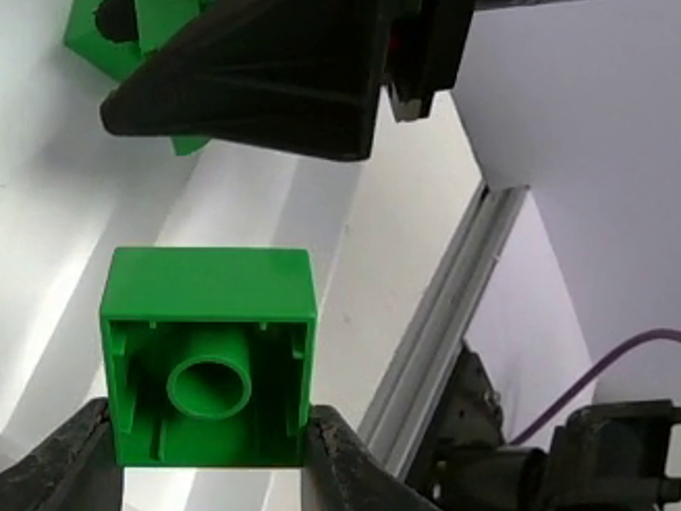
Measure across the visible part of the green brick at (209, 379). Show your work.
Physical size ≈ 3.7 cm
Edge pixels: (209, 250), (209, 466)
Size in the image = 466 − 250 = 216 px
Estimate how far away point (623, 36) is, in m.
0.56
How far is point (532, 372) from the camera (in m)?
0.66
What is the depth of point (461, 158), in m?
0.58
